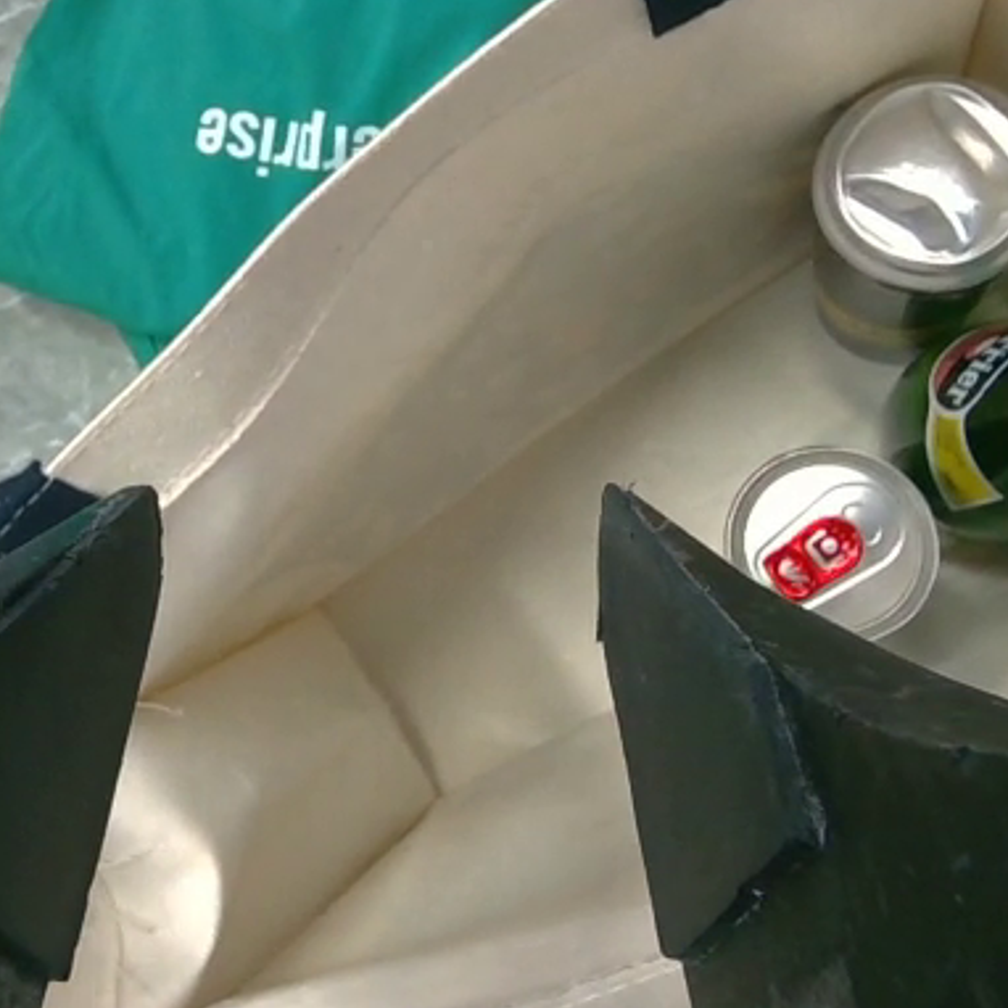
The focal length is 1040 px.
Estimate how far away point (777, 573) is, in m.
0.271
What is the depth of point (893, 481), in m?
0.265
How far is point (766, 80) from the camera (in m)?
0.253
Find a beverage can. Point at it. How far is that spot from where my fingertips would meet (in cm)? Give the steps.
Where the fingertips would meet: pixel (373, 511), depth ≈ 14.9 cm
Beverage can: pixel (827, 526), depth ≈ 26.8 cm
Forward = object depth - fingertip depth = 26.8 - 14.9 = 11.9 cm
Right of the fingertips ≈ 11.3 cm
Down from the fingertips ≈ 1.9 cm
Total distance = √(forward² + right² + down²) = √(11.9² + 11.3² + 1.9²) = 16.5 cm
